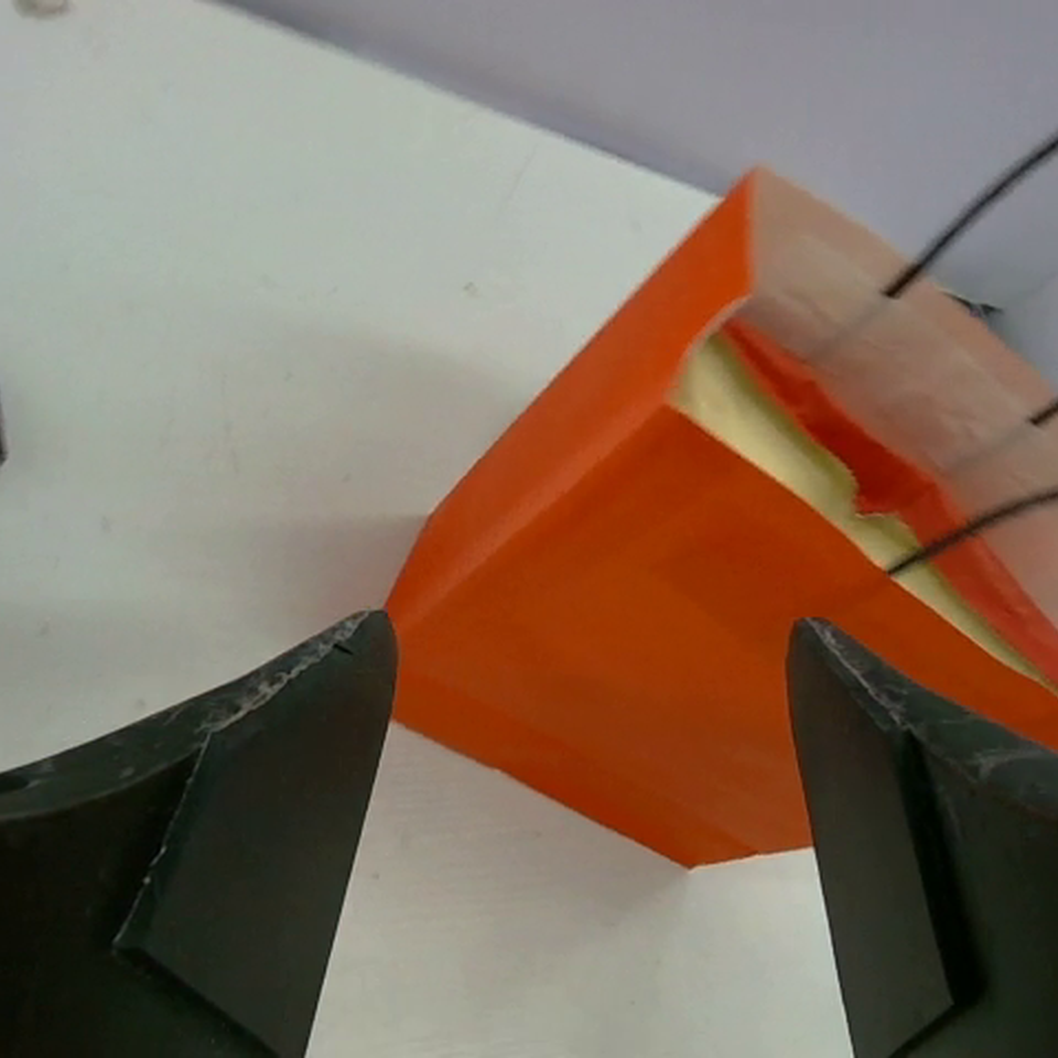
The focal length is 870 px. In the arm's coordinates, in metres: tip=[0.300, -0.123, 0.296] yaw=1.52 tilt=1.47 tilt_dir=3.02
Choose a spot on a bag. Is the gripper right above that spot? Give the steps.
Bag: at (598, 600)
Spot straight below the gripper: (238, 885)
Error right in the picture ≈ 0.055 m
Error up in the picture ≈ 0.063 m
Picture right, in the arm's axes = (cos(yaw), sin(yaw)) = (cos(1.52), sin(1.52)) = (0.051, 0.999)
Picture up, in the arm's axes = (-sin(yaw), cos(yaw)) = (-0.999, 0.051)
Move = error right × picture right + error up × picture up = 0.055 × (0.051, 0.999) + 0.063 × (-0.999, 0.051) = (-0.060, 0.058) m
Goal = tip + move = (0.300, -0.123) + (-0.060, 0.058) = (0.240, -0.065) m
Distance to move = √((-0.060)² + 0.058²) = 0.083 m
Lined up (within 0.02 m)? 0.083 ≥ 0.02, so no
